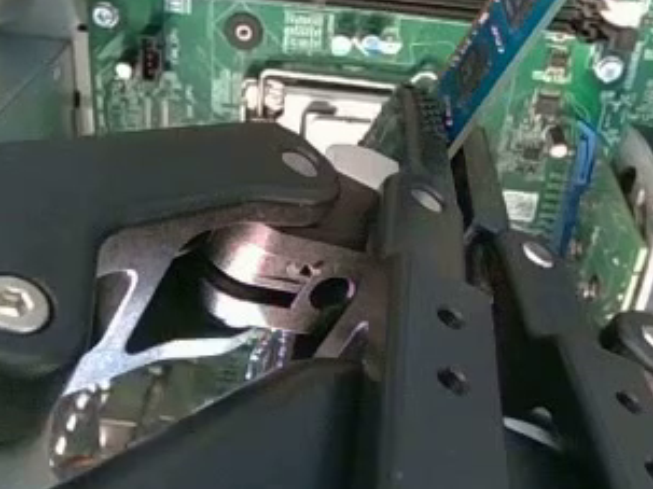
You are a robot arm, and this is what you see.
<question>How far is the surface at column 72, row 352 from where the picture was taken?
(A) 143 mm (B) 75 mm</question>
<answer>B</answer>
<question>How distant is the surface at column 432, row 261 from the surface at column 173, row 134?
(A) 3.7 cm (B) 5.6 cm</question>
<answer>A</answer>
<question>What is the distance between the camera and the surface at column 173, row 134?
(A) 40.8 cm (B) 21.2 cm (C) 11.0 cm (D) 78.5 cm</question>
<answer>C</answer>
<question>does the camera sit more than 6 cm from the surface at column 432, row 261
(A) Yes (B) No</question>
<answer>A</answer>
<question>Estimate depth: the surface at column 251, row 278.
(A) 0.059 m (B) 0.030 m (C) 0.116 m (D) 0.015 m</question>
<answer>C</answer>
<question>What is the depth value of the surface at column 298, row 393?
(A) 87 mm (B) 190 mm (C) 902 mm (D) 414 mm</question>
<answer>A</answer>
